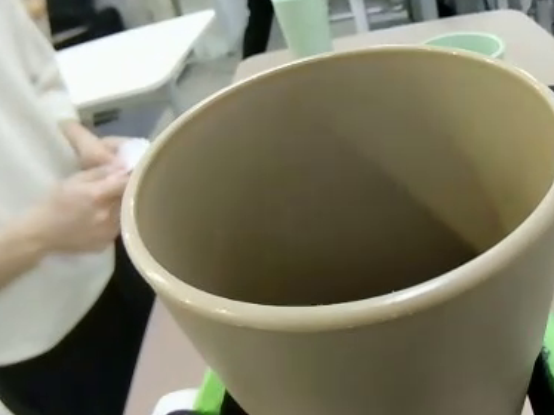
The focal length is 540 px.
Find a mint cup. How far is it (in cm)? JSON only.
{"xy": [301, 5], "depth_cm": 82.4}
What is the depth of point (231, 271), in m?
0.119
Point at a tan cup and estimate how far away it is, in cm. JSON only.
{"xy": [347, 224], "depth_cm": 13.7}
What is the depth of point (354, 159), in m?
0.129
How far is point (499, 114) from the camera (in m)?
0.107
